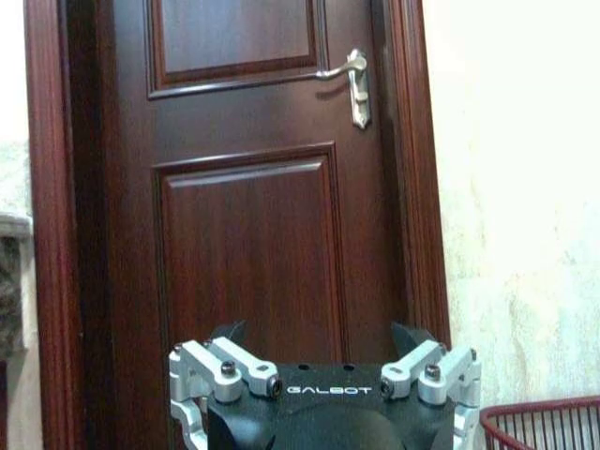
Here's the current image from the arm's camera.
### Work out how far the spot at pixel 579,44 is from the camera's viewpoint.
64.2 cm

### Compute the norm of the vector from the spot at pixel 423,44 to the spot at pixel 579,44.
33.6 cm

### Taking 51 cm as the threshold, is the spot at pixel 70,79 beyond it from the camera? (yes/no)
Yes

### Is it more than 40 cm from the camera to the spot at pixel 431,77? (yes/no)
Yes

